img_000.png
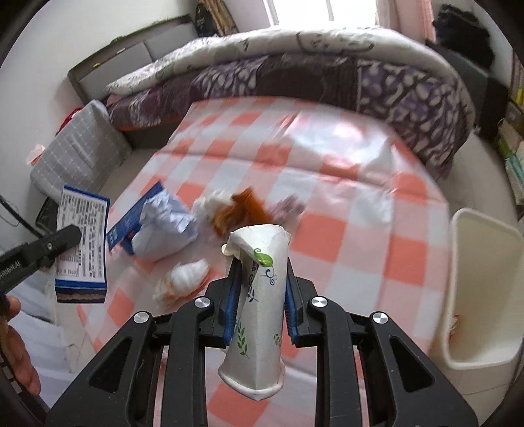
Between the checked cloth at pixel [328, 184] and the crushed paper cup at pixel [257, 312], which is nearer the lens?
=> crushed paper cup
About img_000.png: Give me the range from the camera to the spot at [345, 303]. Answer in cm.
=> 18.5
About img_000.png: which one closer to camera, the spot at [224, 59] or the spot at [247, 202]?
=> spot at [247, 202]
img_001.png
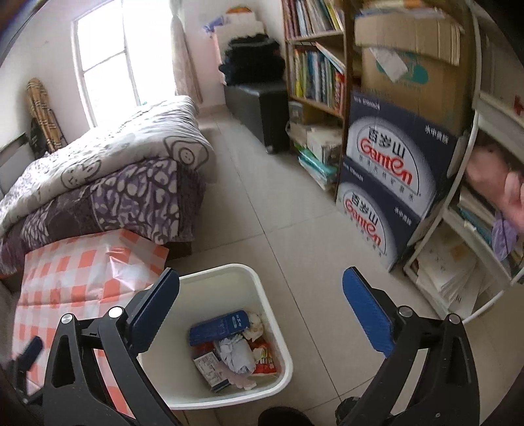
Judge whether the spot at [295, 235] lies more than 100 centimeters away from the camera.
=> No
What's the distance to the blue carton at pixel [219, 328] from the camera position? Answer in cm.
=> 40.6
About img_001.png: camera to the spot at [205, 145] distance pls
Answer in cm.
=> 61.7
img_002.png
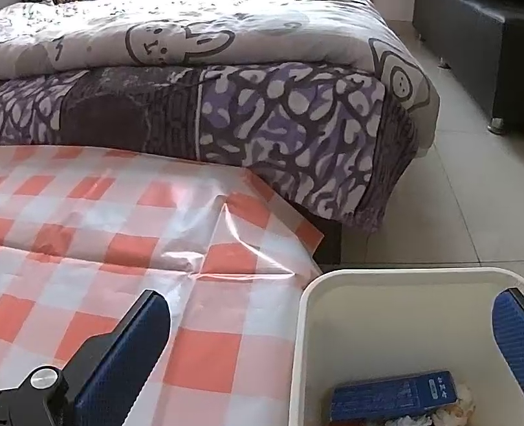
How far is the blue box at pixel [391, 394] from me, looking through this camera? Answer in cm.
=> 42.6
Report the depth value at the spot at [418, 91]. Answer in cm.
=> 61.9
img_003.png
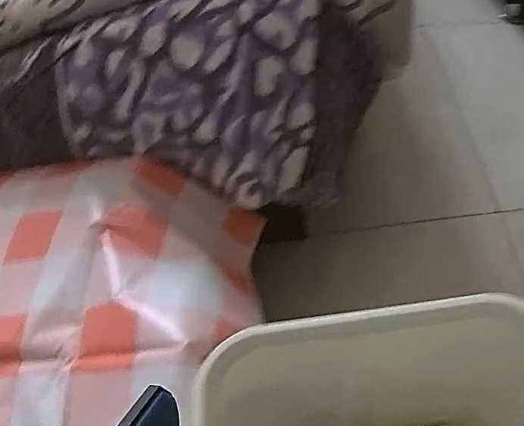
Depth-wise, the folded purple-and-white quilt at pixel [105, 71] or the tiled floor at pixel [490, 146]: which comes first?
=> folded purple-and-white quilt
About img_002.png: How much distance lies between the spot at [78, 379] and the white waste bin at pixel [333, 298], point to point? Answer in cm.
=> 32.0
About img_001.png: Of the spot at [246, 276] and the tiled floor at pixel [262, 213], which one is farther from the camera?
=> tiled floor at pixel [262, 213]
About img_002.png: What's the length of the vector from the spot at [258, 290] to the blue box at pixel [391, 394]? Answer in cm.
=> 22.2
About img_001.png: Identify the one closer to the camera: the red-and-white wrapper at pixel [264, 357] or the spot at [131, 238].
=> red-and-white wrapper at pixel [264, 357]
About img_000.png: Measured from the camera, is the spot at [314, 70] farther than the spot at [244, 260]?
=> Yes
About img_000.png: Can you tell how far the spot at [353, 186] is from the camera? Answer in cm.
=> 26.2
